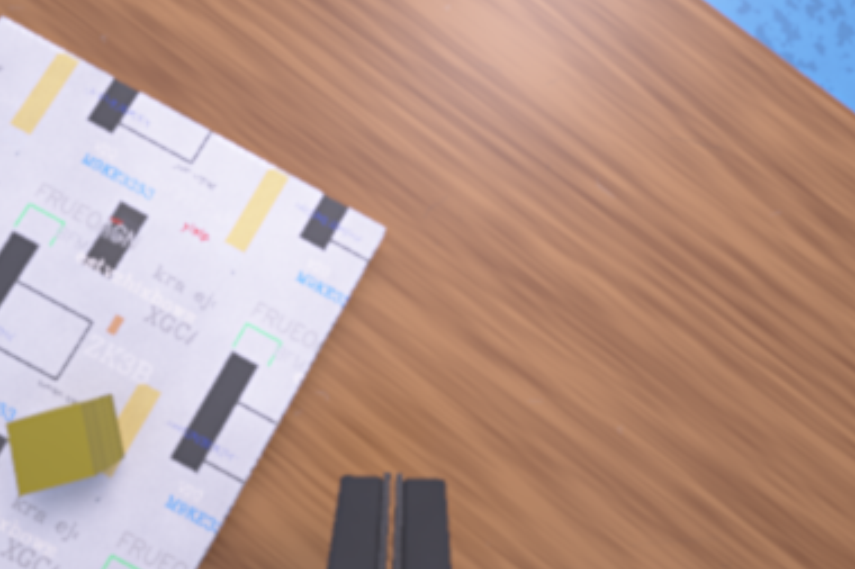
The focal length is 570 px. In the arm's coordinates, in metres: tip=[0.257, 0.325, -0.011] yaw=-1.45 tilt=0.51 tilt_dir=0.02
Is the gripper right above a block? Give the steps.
Block: at (64, 444)
Where the gripper would land: (384, 448)
Error right in the image ≈ -0.082 m
Error up in the image ≈ 0.006 m
Image right, in the arm's axes = (cos(yaw), sin(yaw)) = (cos(-1.45), sin(-1.45)) = (0.121, -0.993)
Image up, in the arm's axes = (-sin(yaw), cos(yaw)) = (0.993, 0.121)
Move = error right × image right + error up × image up = -0.082 × (0.121, -0.993) + 0.006 × (0.993, 0.121) = (-0.004, 0.082) m
Goal = tip + move = (0.257, 0.325) + (-0.004, 0.082) = (0.253, 0.407) m
Distance to move = √((-0.004)² + 0.082²) = 0.082 m
Lined up (within 0.02 m)? 0.082 ≥ 0.02, so no
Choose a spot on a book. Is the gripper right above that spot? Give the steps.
Book: at (41, 306)
Where the gripper would land: (384, 448)
Error right in the image ≈ -0.101 m
Error up in the image ≈ 0.040 m
Image right, in the arm's axes = (cos(yaw), sin(yaw)) = (cos(-1.45), sin(-1.45)) = (0.121, -0.993)
Image up, in the arm's axes = (-sin(yaw), cos(yaw)) = (0.993, 0.121)
Move = error right × image right + error up × image up = -0.101 × (0.121, -0.993) + 0.040 × (0.993, 0.121) = (0.027, 0.105) m
Goal = tip + move = (0.257, 0.325) + (0.027, 0.105) = (0.284, 0.430) m
Distance to move = √(0.027² + 0.105²) = 0.108 m
Lined up (within 0.02 m)? 0.108 ≥ 0.02, so no
